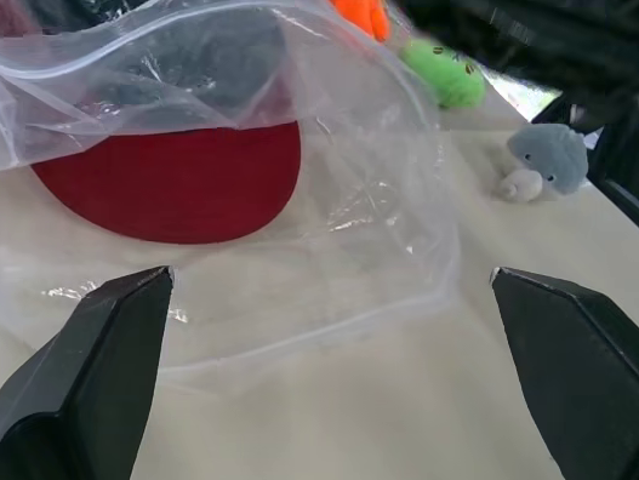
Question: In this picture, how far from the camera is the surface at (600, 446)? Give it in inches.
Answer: 2.7 in.

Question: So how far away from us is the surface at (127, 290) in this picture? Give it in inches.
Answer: 3.1 in.

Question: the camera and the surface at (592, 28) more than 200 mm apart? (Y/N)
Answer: N.

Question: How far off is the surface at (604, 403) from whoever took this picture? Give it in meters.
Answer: 0.069 m.

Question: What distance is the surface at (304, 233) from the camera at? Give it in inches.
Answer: 10.5 in.

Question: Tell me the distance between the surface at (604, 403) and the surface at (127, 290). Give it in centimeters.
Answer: 7.6 cm.

